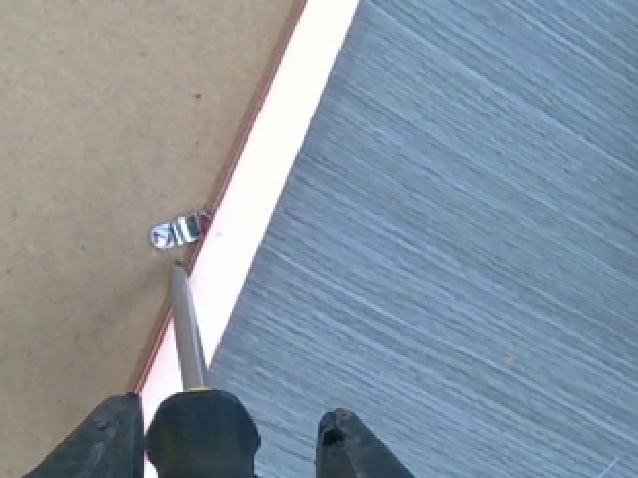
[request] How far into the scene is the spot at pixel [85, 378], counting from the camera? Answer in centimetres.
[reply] 24.7 cm
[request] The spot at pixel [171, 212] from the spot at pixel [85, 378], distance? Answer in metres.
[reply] 0.056 m
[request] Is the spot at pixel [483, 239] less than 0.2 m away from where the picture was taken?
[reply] nope
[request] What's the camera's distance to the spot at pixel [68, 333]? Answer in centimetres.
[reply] 24.8 cm
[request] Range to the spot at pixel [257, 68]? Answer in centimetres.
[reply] 28.8 cm
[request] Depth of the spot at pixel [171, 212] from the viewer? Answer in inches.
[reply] 10.5 in
